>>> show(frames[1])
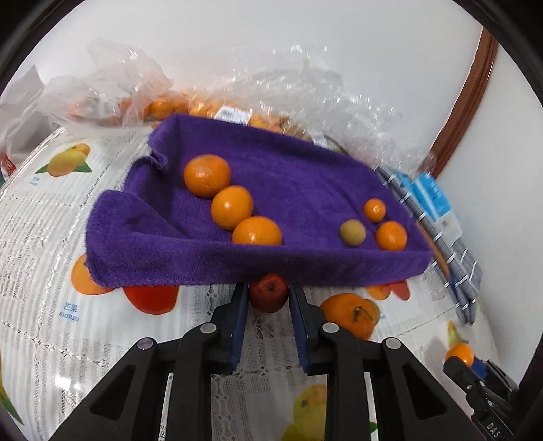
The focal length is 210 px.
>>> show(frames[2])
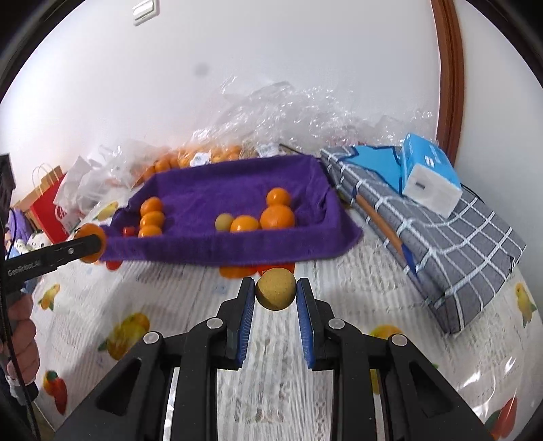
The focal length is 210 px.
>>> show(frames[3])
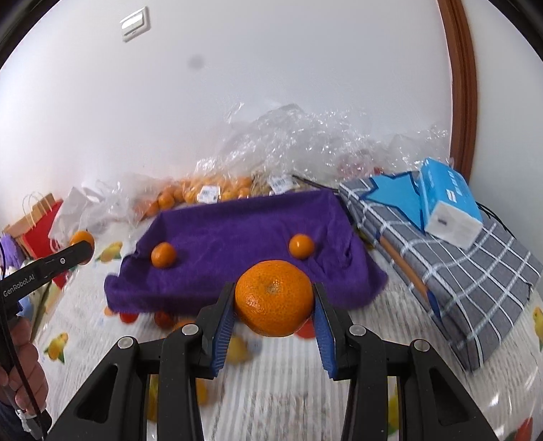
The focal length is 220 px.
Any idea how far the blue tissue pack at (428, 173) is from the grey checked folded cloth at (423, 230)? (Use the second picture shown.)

approx 95 mm

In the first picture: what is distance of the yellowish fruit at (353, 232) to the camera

It's roughly 194 mm from the lens.

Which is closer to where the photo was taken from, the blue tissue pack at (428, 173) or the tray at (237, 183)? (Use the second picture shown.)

the blue tissue pack

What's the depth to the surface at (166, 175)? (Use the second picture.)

Somewhere near 375 mm.

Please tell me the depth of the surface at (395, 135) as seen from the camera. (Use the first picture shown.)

460 mm or so.

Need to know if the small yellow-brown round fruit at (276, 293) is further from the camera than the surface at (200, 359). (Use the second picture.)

yes

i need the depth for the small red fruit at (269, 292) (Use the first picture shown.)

It's about 116 mm away.

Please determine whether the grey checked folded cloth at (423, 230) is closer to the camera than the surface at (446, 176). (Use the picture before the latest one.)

yes

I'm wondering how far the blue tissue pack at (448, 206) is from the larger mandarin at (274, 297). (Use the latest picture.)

About 259 mm, straight-line.

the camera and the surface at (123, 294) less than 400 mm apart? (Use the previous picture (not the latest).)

yes

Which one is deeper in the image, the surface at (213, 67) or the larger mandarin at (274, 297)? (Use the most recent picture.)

The surface at (213, 67), it's more distant.

